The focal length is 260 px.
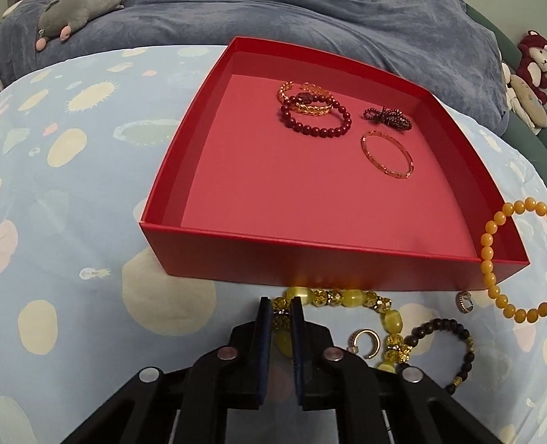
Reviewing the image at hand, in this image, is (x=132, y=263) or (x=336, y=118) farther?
(x=336, y=118)

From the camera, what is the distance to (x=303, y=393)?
0.206ft

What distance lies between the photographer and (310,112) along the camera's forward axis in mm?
227

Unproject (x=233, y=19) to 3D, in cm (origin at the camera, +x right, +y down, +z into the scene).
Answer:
(-12.4, -62.1, 59.5)

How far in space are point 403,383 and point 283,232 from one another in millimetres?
108

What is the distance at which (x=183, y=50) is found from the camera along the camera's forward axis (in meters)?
0.295

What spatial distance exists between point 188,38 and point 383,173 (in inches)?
28.48

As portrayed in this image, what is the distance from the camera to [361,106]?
0.264m

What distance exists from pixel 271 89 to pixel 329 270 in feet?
0.695

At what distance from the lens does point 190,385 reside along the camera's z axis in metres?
0.060

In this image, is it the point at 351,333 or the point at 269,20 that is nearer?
the point at 351,333

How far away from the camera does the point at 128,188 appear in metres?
0.151

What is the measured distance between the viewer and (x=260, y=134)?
0.198m

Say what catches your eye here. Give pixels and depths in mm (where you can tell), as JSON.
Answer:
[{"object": "red tray", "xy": [322, 265], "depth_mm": 107}, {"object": "faceted yellow bead bracelet", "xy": [357, 300]}, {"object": "spotted tablecloth", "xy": [72, 259], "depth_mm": 117}]

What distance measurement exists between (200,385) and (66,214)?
14.9 cm

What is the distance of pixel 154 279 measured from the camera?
0.403ft

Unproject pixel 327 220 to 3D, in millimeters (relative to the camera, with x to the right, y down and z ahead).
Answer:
(35, -1, 163)

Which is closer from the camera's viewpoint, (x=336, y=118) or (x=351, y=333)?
(x=351, y=333)
